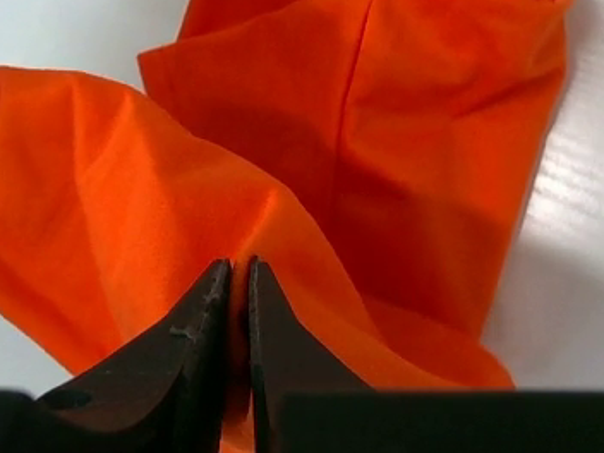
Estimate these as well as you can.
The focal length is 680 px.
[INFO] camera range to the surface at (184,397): 3.0 inches.
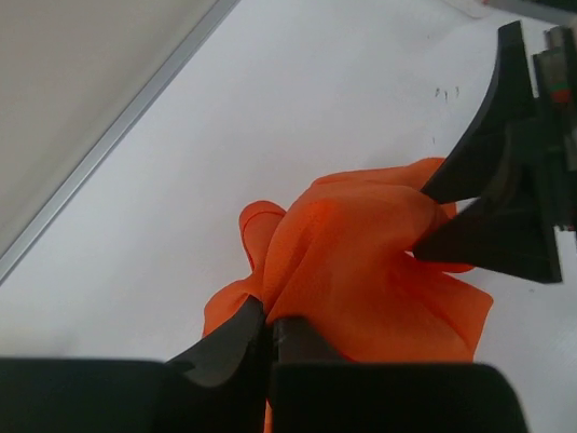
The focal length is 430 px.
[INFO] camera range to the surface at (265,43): 21.9 inches.
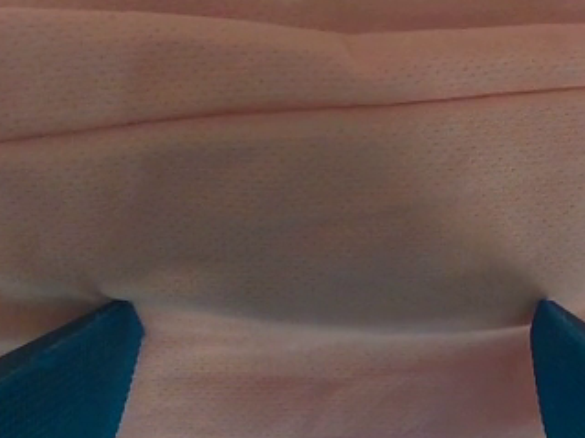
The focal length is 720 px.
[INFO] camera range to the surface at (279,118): 5.0 inches.
